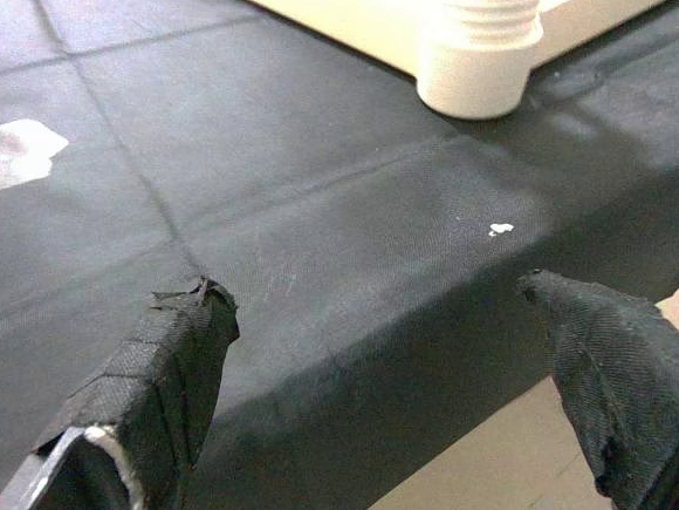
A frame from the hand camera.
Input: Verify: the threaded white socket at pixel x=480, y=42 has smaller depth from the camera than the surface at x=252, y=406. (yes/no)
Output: No
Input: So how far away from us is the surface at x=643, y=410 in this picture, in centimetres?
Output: The z-distance from the camera to the surface at x=643, y=410 is 6.7 centimetres.
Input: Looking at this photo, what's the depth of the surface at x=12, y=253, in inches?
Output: The range from the camera to the surface at x=12, y=253 is 7.2 inches.
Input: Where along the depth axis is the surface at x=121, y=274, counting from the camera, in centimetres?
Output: The estimated depth of the surface at x=121, y=274 from the camera is 17.6 centimetres.
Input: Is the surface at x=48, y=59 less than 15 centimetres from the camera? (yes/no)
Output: No
